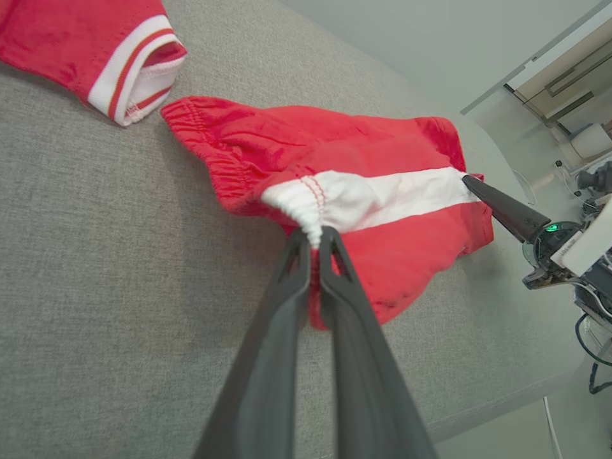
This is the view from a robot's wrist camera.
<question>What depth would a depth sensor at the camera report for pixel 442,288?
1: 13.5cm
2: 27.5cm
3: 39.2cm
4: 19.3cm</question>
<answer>2: 27.5cm</answer>
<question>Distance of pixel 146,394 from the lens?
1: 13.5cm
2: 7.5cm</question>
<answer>1: 13.5cm</answer>
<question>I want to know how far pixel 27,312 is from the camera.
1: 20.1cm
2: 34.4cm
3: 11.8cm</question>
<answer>3: 11.8cm</answer>
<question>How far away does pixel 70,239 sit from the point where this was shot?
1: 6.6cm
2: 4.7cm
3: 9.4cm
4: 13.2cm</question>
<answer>4: 13.2cm</answer>
